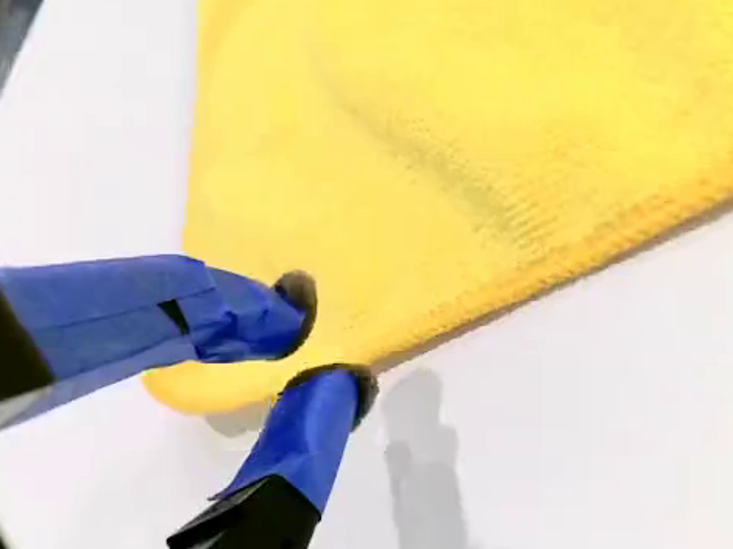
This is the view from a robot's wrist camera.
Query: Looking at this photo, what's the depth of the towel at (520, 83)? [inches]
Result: Somewhere near 5.7 in.
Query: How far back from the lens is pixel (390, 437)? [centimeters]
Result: The depth is 15.9 cm.
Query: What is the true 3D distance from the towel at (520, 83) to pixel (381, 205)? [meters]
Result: Roughly 0.047 m in a straight line.
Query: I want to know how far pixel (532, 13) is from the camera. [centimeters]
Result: Pixel (532, 13) sits about 14.9 cm away.
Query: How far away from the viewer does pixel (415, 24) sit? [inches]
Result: 7.1 in, roughly.
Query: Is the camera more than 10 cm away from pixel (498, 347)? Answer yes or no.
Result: yes
